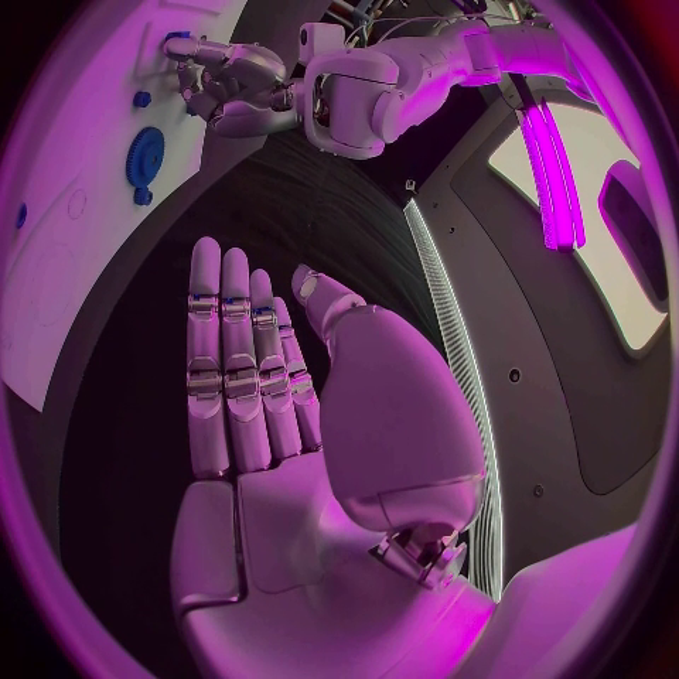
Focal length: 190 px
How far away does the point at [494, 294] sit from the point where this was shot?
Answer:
roughly 122 cm
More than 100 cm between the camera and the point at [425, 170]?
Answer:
yes
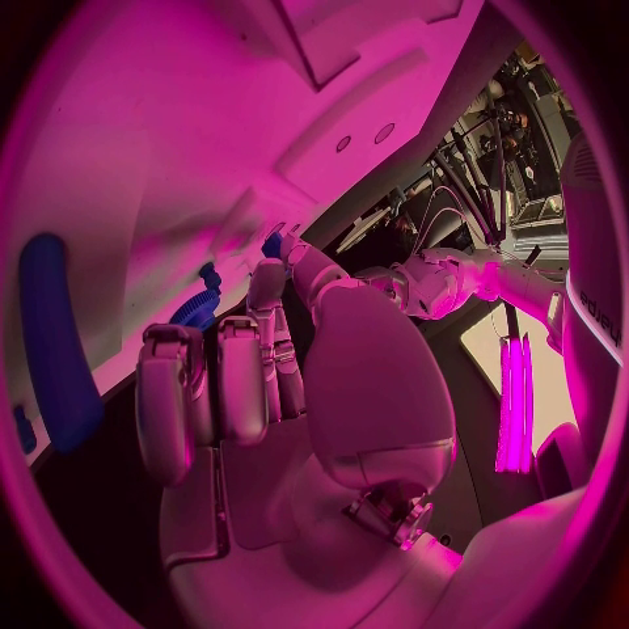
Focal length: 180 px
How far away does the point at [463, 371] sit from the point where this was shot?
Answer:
roughly 156 cm
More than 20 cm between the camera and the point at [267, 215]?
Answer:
no
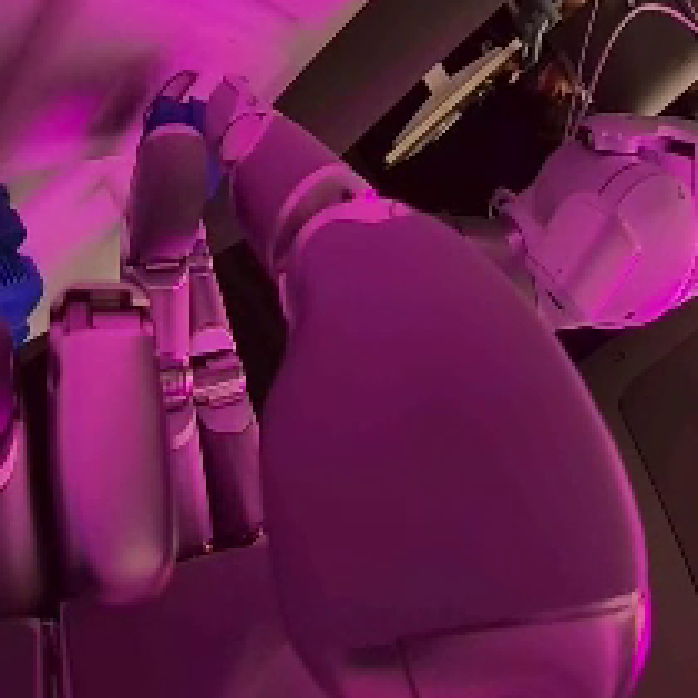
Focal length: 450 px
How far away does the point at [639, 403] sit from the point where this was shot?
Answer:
roughly 231 cm
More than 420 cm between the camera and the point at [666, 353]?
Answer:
no
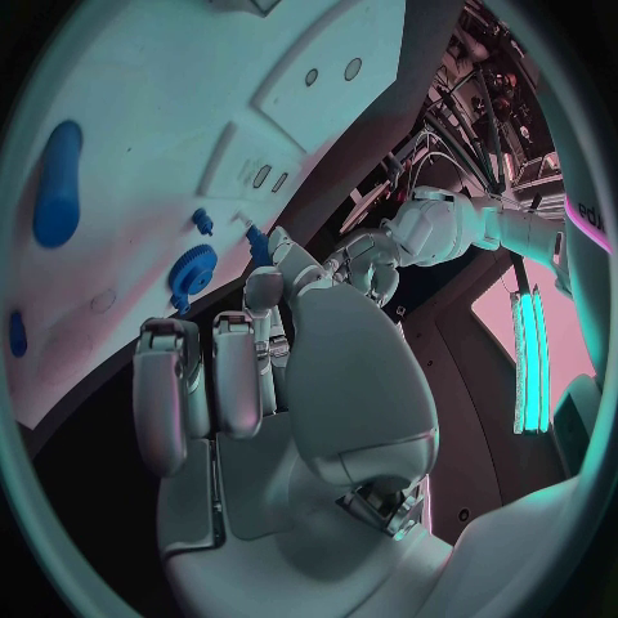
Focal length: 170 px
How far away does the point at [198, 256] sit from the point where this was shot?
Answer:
roughly 15 cm
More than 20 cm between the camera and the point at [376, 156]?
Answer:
yes
